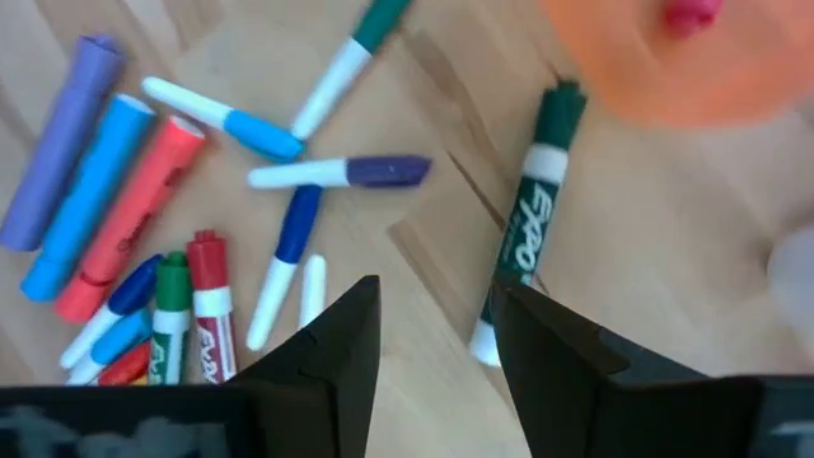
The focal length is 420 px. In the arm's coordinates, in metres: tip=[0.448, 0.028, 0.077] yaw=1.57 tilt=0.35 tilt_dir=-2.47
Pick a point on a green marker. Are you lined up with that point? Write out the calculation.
Green marker: pixel (527, 235)
Spot straight below the gripper: (467, 252)
Offset right in the image ≈ 0.025 m
Offset up in the image ≈ 0.009 m
Image right, in the arm's axes = (cos(yaw), sin(yaw)) = (cos(1.57), sin(1.57)) = (0.001, 1.000)
Image up, in the arm's axes = (-sin(yaw), cos(yaw)) = (-1.000, 0.001)
Move = offset right × image right + offset up × image up = 0.025 × (0.001, 1.000) + 0.009 × (-1.000, 0.001) = (-0.009, 0.025) m
New position = tip + move = (0.448, 0.028) + (-0.009, 0.025) = (0.439, 0.053) m
Length of the move = √((-0.009)² + 0.025²) = 0.027 m
Lined up (within 0.02 m)? 0.027 ≥ 0.02, so no
